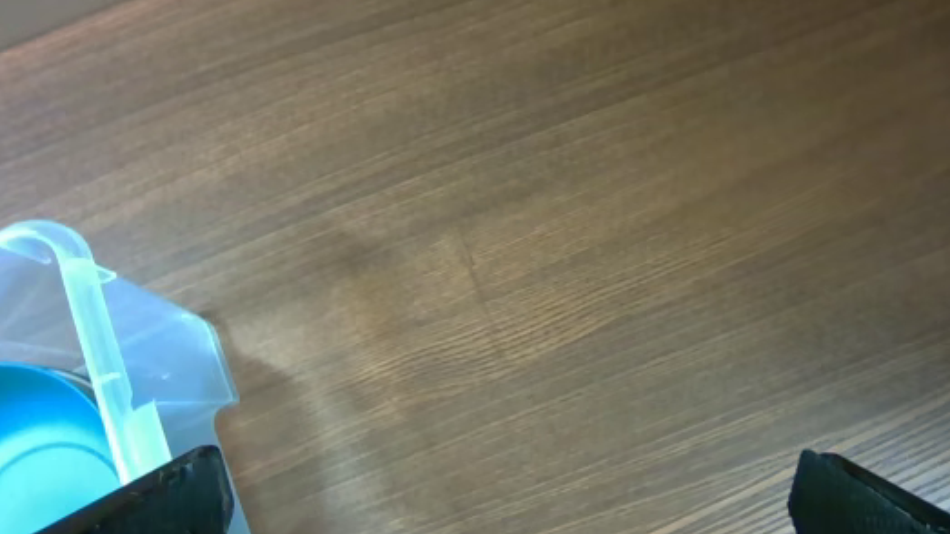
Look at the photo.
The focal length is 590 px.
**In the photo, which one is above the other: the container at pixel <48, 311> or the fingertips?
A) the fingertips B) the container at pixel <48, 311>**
B

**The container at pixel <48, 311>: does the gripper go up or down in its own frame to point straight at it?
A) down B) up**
A

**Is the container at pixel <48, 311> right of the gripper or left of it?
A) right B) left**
B

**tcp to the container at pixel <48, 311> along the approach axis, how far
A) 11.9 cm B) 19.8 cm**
B

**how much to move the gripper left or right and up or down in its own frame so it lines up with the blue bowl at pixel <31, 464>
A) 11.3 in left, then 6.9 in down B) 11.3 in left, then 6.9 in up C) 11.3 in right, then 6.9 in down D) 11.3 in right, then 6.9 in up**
A

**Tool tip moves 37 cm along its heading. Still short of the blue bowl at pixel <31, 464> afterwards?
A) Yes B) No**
B

